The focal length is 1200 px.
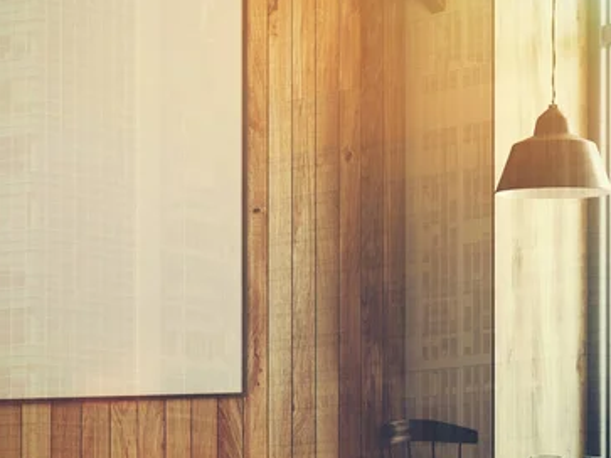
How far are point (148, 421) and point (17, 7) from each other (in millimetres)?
1361

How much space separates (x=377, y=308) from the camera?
4.41 metres

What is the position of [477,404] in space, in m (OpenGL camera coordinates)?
(0.59, -0.60, -4.09)

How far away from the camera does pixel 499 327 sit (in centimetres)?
406

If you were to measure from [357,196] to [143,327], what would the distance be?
0.98m

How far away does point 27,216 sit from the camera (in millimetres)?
3677

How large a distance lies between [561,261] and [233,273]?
1126 millimetres

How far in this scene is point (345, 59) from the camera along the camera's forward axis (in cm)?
438

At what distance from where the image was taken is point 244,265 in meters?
4.10

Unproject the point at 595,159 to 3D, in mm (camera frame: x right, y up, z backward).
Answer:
(800, 193, -3301)

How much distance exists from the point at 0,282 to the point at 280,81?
1221mm

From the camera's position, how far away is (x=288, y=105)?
4.22m

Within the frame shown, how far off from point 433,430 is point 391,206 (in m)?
0.86

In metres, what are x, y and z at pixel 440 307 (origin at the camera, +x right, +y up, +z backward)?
(0.48, -0.28, -4.28)

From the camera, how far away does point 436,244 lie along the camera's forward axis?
4.32 metres

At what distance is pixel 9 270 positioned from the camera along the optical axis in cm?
363

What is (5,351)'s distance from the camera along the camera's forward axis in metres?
3.60

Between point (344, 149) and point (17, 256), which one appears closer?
point (17, 256)

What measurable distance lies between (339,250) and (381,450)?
2.41 feet
